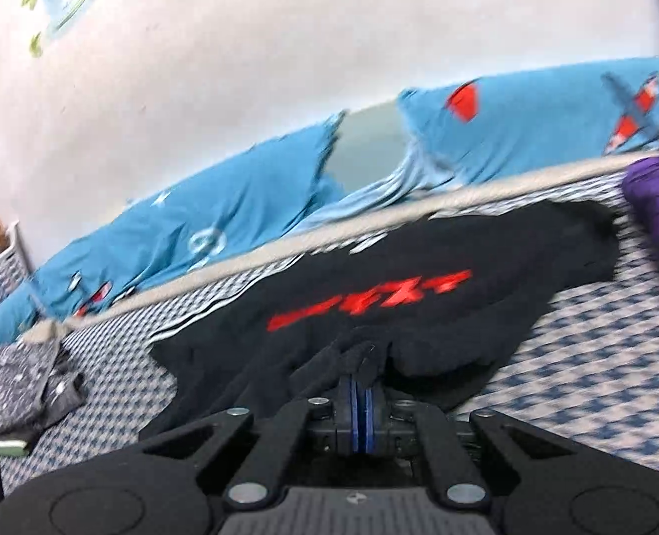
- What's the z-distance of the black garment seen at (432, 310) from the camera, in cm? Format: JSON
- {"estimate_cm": 32.1}
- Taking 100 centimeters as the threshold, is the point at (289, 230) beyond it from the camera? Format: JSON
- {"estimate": false}
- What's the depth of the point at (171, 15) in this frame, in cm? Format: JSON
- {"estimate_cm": 53.3}
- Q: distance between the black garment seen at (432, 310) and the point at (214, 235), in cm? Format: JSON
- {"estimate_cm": 41.9}
